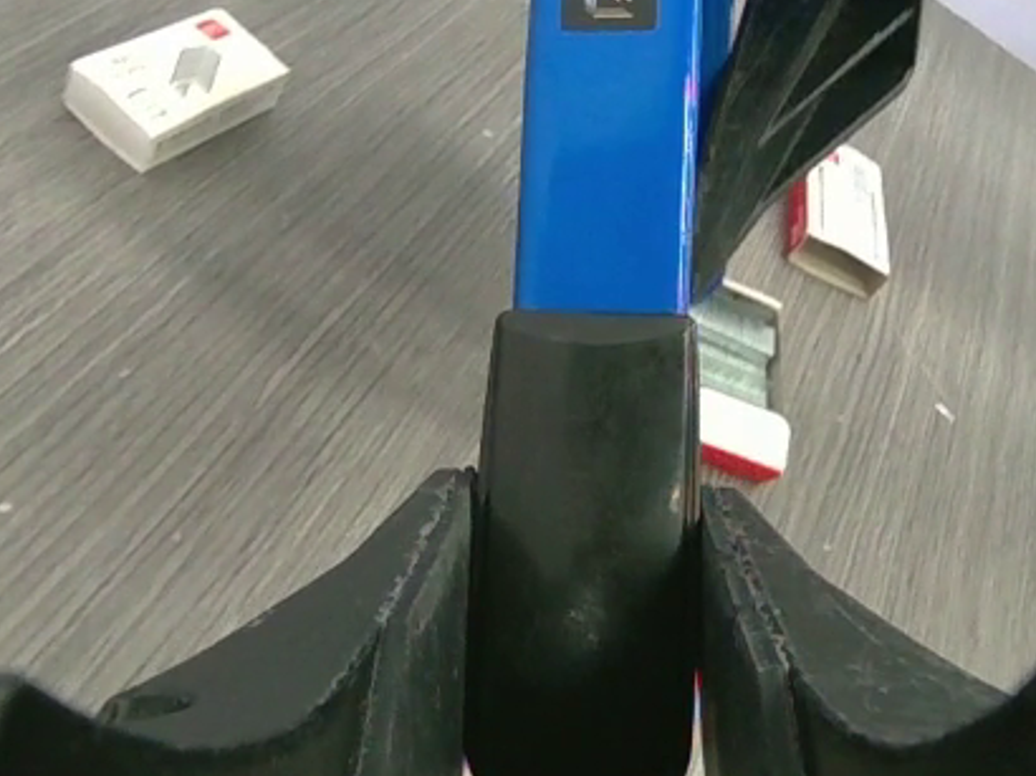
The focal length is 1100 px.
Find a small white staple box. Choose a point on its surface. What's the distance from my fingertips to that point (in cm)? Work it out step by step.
Where the fingertips would meet: at (582, 502), depth ≈ 14.9 cm
Small white staple box: at (157, 92), depth ≈ 30.0 cm
Forward = object depth - fingertip depth = 30.0 - 14.9 = 15.1 cm
Right of the fingertips ≈ -12.0 cm
Down from the fingertips ≈ -9.5 cm
Straight-line distance = √(forward² + right² + down²) = √(15.1² + (-12.0)² + (-9.5)²) = 21.5 cm
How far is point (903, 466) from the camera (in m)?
0.37
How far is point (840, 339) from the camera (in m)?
0.40
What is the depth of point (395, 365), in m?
0.30
